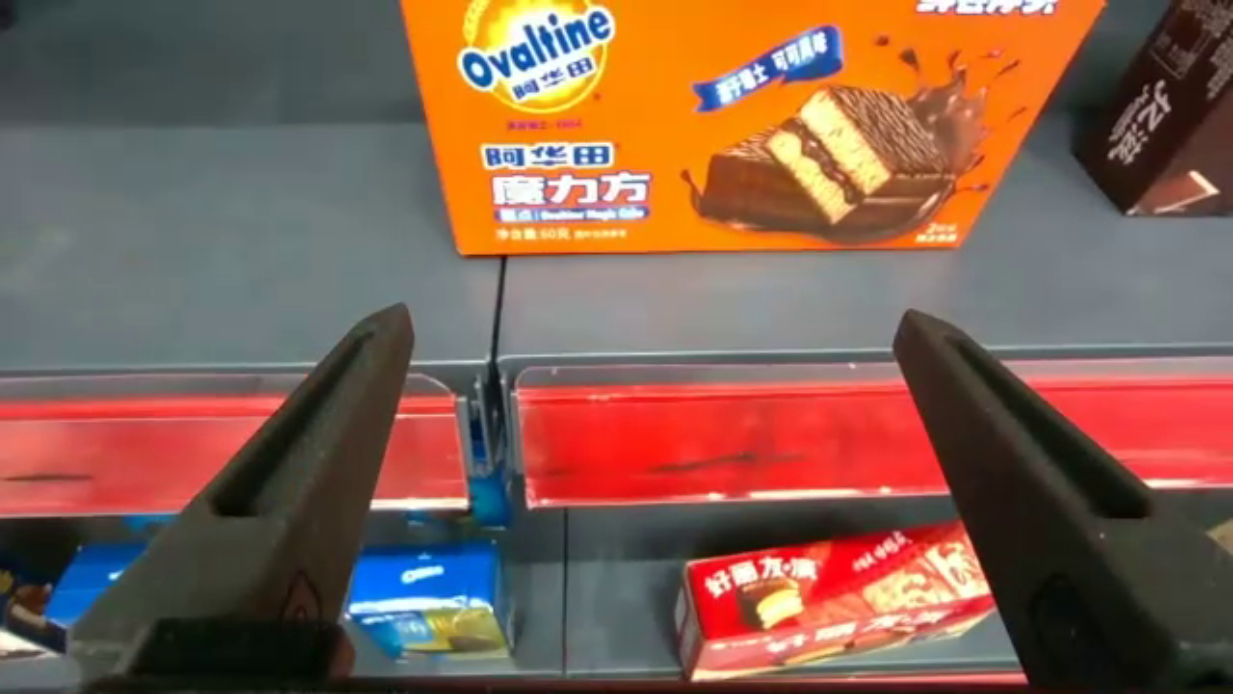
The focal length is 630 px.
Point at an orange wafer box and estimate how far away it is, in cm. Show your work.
Position in the image: (742, 116)
Edge pixels: (428, 128), (1029, 128)
Span in the image = 1029 - 428 = 601 px
Real span: about 17.5 cm
Depth = focal length * real span / span in the image = 630 * 17.5 / 601 = 18.3 cm
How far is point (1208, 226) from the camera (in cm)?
22.3
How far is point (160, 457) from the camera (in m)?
0.20
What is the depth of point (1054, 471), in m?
0.08
